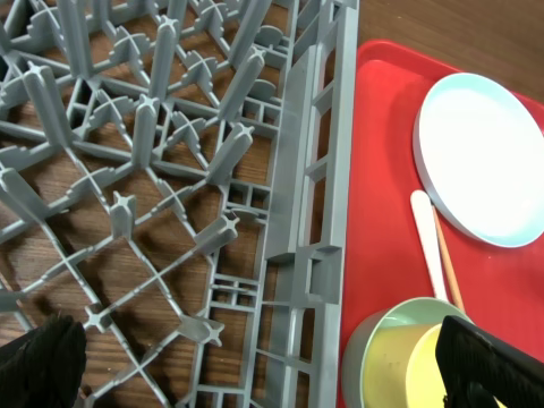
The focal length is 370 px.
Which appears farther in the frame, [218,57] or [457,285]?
[457,285]

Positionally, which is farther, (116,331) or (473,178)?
(473,178)

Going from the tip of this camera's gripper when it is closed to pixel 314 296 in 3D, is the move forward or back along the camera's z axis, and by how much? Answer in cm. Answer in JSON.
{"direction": "forward", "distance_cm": 10.4}

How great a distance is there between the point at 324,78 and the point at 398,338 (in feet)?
0.63

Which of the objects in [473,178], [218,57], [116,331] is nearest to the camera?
[116,331]

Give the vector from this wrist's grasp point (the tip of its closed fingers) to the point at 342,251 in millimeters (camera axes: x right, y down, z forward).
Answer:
(41, -9, 100)

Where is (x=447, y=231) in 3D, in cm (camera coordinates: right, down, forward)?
(16.7, 2.7, 35.5)

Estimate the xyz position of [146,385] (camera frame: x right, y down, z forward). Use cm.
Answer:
(-8.0, 11.6, 22.9)

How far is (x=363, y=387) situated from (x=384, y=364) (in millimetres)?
26

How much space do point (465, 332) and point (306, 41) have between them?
10.65 inches

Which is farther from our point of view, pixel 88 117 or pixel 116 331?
pixel 88 117

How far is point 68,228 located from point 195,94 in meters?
0.14

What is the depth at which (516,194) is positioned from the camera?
15.46 inches

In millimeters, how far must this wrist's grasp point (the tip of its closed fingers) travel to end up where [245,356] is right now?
177

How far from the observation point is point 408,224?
1.118ft

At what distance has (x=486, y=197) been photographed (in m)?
0.38

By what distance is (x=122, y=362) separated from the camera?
23.0 centimetres

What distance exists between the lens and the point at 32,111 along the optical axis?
24.6 cm

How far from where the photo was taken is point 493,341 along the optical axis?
7.7 centimetres

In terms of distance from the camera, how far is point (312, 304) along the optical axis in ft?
0.65

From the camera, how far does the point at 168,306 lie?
0.810ft

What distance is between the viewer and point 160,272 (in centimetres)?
23.3

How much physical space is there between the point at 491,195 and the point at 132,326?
0.36m

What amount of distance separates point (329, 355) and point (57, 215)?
0.19m

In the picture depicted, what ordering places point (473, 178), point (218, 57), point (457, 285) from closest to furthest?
1. point (218, 57)
2. point (457, 285)
3. point (473, 178)

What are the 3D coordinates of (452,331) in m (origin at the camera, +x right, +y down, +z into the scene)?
(0.043, 0.031, 0.089)

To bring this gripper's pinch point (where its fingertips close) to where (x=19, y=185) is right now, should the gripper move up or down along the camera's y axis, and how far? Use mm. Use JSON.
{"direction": "up", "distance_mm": 43}
